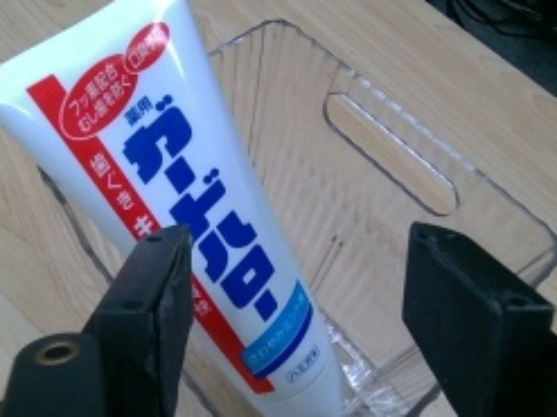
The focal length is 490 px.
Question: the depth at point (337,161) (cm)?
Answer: 17.2 cm.

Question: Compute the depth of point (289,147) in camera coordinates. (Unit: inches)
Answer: 7.1 in.

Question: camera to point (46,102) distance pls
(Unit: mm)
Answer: 111 mm.

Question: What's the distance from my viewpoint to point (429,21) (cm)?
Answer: 38.6 cm.

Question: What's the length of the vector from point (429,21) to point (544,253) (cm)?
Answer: 30.7 cm.

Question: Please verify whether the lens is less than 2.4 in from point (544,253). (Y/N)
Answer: N.

